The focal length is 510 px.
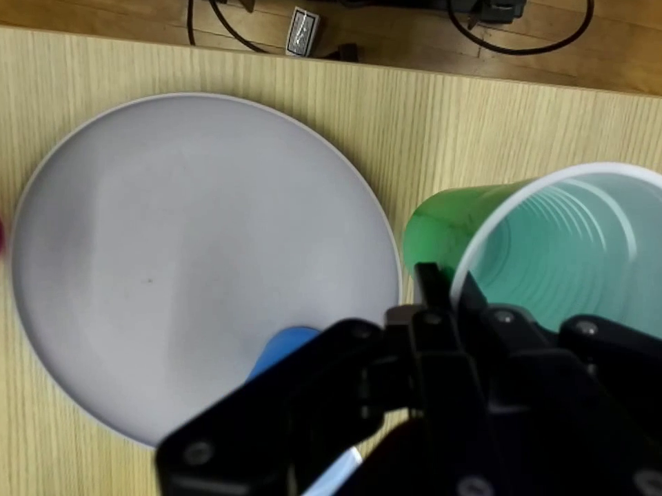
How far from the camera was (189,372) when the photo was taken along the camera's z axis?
38.3 cm

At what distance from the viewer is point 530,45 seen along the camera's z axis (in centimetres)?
104.8

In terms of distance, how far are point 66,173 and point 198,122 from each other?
0.313 feet

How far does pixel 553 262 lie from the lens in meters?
0.229

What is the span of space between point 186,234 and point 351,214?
116 mm

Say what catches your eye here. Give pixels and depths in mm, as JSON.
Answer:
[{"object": "green cup", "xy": [592, 255], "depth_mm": 204}]

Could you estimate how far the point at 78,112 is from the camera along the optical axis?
33.9cm

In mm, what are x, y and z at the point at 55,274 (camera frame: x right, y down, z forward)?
(-193, 19, 363)

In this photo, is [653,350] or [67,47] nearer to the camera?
[653,350]

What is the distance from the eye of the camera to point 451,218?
0.605ft

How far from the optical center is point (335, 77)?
0.327 m

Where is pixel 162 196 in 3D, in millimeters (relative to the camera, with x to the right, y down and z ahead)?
(-115, -35, 349)

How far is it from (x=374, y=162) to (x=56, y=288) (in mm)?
241

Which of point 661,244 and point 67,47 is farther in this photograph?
point 67,47

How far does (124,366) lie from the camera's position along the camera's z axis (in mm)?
383

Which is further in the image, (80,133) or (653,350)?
(80,133)

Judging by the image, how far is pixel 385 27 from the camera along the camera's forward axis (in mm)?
1050

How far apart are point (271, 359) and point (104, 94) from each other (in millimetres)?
207
